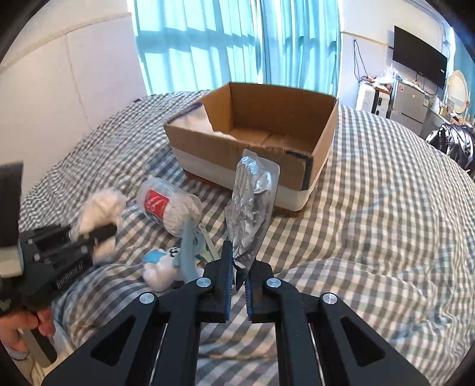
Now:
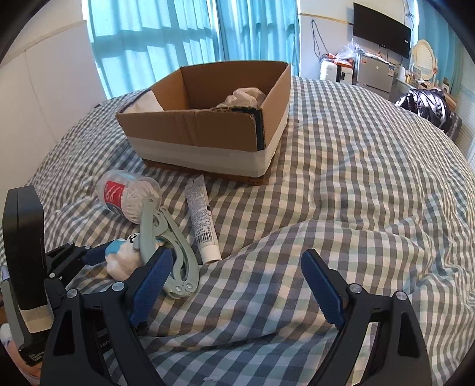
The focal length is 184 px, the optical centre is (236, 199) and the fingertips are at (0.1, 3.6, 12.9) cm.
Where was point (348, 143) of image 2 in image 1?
[380, 185]
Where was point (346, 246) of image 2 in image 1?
[361, 287]
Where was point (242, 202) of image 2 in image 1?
[278, 232]
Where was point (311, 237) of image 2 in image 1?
[333, 276]
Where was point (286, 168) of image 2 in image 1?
[321, 205]
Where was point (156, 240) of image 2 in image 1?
[195, 259]
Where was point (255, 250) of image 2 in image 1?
[283, 280]
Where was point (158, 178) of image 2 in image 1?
[199, 192]
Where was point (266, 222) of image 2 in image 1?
[296, 255]
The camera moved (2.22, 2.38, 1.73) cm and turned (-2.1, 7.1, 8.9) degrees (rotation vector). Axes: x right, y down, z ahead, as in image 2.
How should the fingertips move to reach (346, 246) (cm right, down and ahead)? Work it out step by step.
In image 1: (361, 287)
Lens distortion: too large to triangulate
Depth ~ 14.4 cm
Right of the camera ~ 10.2 cm
Down from the camera ~ 4.3 cm
From the fingertips = (right, down, depth) - fingertips = (10.2, 4.3, 14.4) - (0.1, 3.6, 12.9) = (10.1, 0.7, 1.5) cm
Would closing now pinch that exact spot? no
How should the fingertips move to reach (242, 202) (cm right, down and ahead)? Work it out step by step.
In image 1: (278, 232)
Lens distortion: small
With the camera's turn undone = (278, 232) rotated by (2.1, -7.1, -8.9) degrees = (258, 220)
Shift in y = 220 - 202 = 18 px
Pixels from centre = 220 - 199 = 21 px
Depth = (focal length * move down - pixels from centre * move ahead) / shift = (184 * 2.38 - 21 * 1.73) / 18 = (437.92 - 36.33) / 18 = 401.59 / 18 = 22.3 cm
Right of the camera = (x - centre x) * depth / focal length = (242 - 236) * 22.3 / 184 = 0.7 cm
Down from the camera = (y - centre y) * depth / focal length = (202 - 199) * 22.3 / 184 = 0.4 cm
From the fingertips = (right, down, depth) - fingertips = (0.7, 0.4, 22.3) - (0.1, 3.6, 12.9) = (0.6, -3.2, 9.4) cm
Would closing now pinch that exact spot? no
